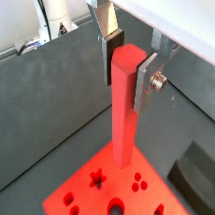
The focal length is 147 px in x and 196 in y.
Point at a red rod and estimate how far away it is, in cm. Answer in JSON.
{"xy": [121, 111], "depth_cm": 15.6}
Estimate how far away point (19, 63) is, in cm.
37.4
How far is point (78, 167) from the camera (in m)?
0.402
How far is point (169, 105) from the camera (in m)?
0.512
